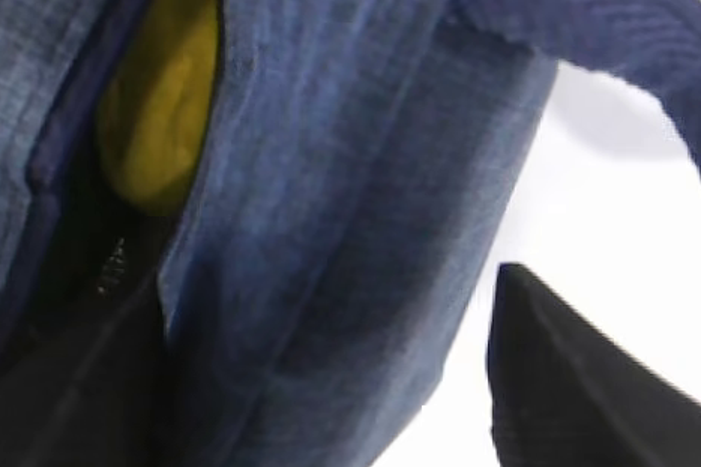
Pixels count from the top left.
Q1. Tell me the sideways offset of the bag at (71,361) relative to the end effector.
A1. 30 millimeters to the left

